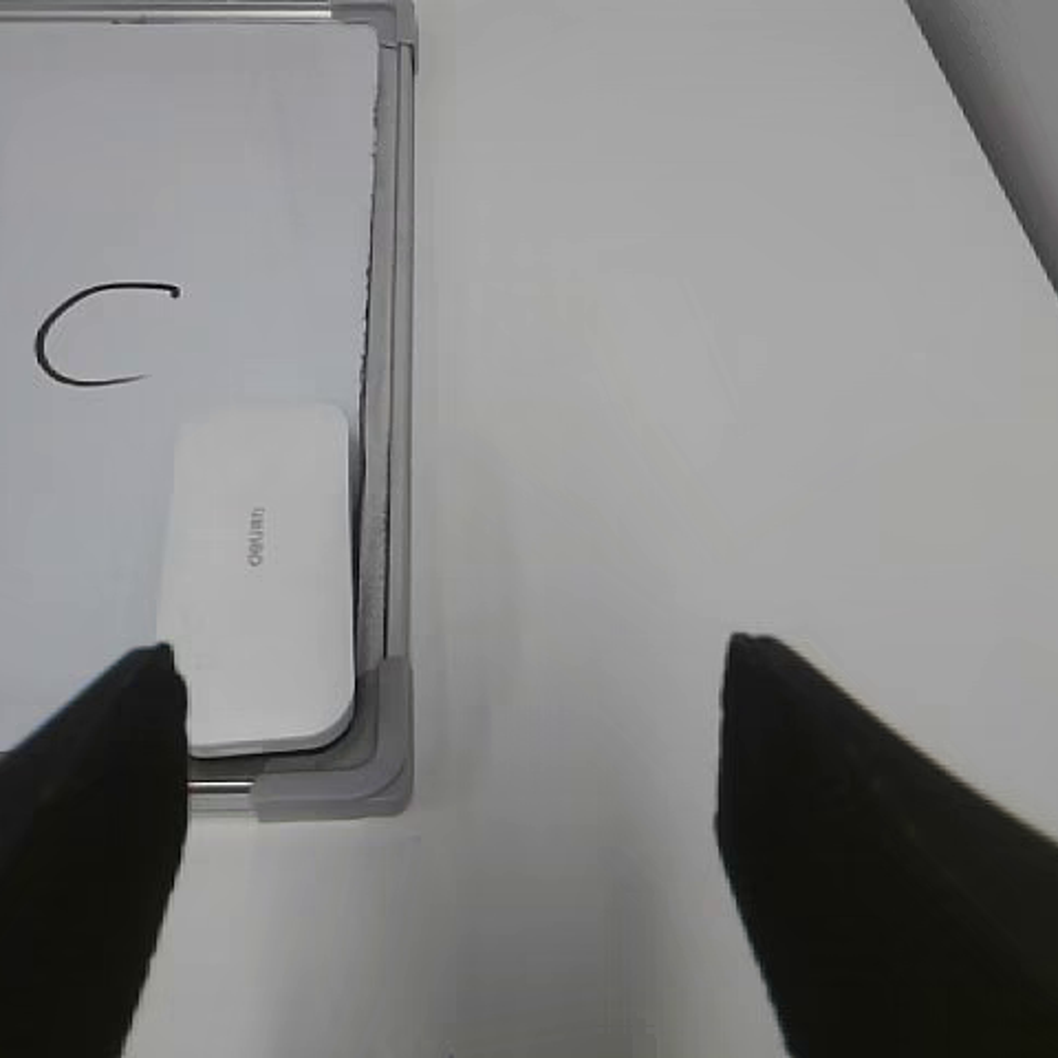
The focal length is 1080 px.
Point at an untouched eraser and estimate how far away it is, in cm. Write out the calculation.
Location: (258, 563)
Edge pixels: (161, 582), (350, 578)
Size in pixels = √((350 - 161)² + (582 - 578)²) = 189 px
Real size ≈ 6.2 cm
Depth = focal length · real size / size in pixels = 1080 · 6.2 / 189 = 35.4 cm
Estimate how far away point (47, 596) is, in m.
0.373
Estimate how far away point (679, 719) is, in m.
0.355
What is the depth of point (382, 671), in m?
0.350
